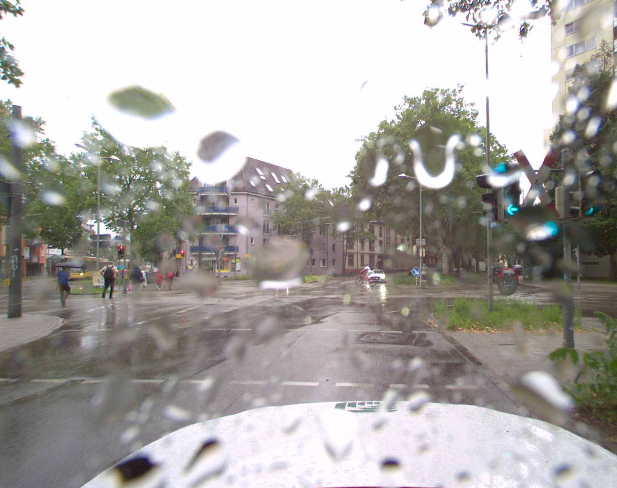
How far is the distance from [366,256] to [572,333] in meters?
71.9

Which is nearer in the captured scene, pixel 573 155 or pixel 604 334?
pixel 573 155

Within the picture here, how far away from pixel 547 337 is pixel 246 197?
167ft

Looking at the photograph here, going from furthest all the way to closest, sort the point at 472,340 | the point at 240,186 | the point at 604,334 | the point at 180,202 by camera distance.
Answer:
the point at 240,186
the point at 180,202
the point at 604,334
the point at 472,340

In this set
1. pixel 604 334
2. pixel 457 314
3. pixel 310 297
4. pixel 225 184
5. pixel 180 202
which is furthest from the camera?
pixel 225 184

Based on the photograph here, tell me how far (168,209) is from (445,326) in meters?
35.5

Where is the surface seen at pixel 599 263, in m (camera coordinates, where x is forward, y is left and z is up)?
(37.77, -32.72, -2.08)

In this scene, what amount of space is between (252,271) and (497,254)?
5055 cm

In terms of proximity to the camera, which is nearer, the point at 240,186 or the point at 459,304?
the point at 459,304

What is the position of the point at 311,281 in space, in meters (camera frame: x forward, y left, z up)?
(37.27, -0.54, -3.68)

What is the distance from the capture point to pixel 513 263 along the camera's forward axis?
6144 millimetres

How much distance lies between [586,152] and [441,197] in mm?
28388

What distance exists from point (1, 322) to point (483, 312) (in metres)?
13.8

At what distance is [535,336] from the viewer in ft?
23.3

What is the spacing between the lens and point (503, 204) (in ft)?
20.2

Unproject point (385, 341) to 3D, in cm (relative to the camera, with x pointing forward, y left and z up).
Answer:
(2603, -556, -688)

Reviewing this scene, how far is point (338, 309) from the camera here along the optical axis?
12.0 metres

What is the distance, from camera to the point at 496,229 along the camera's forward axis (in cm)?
641

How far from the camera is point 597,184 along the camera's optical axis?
558cm

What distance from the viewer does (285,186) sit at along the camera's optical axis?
55208mm

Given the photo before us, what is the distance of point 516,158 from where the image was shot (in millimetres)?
6148

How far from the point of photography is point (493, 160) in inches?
249

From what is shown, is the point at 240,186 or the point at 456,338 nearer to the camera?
the point at 456,338
